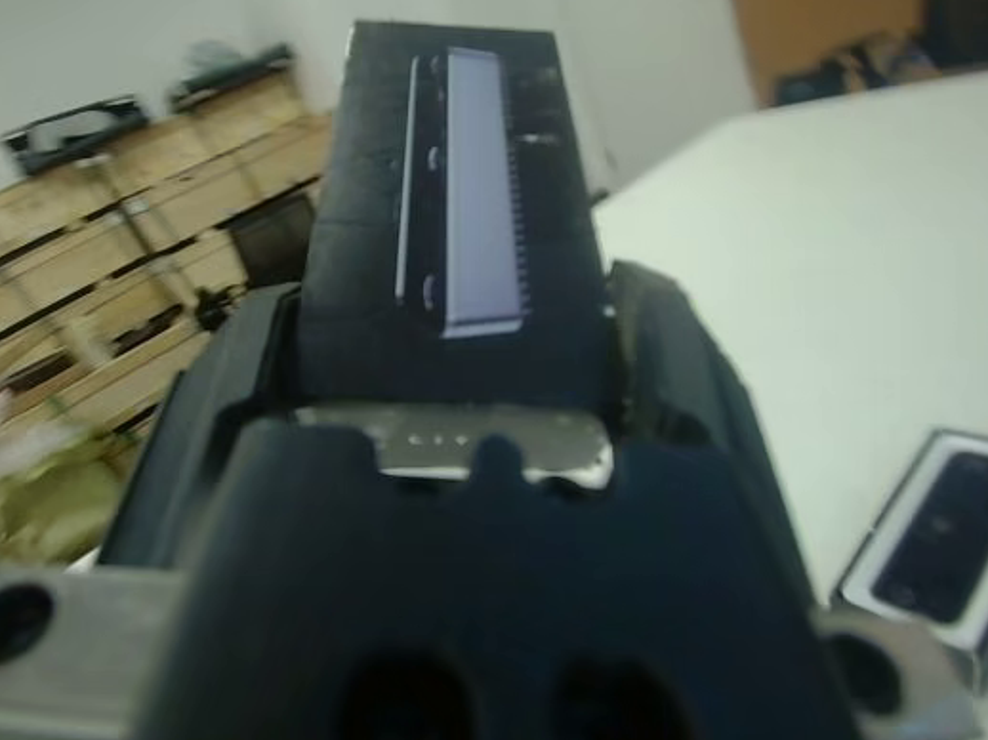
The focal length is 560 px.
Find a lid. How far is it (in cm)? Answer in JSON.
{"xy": [456, 187], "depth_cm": 11.0}
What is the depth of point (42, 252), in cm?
211.6
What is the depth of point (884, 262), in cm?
40.4
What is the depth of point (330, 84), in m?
2.294
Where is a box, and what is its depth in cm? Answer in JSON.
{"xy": [954, 533], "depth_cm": 20.5}
